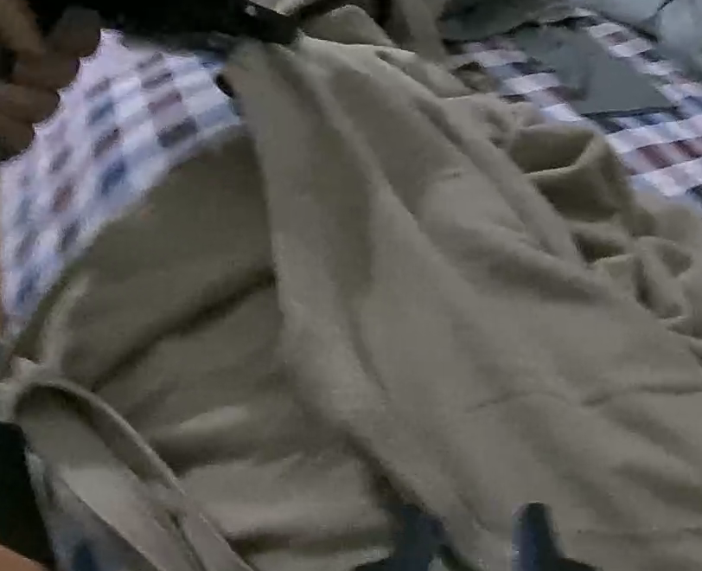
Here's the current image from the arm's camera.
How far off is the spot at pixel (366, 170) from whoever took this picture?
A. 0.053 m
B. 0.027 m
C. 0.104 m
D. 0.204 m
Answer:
D. 0.204 m
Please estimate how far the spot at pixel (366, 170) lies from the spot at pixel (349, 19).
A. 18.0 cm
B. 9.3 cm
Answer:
A. 18.0 cm
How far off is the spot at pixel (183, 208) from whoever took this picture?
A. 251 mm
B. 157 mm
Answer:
A. 251 mm
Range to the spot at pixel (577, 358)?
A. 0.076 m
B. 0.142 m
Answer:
B. 0.142 m
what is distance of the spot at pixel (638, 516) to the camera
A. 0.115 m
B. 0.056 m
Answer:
A. 0.115 m
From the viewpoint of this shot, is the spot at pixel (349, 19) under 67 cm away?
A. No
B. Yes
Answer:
B. Yes
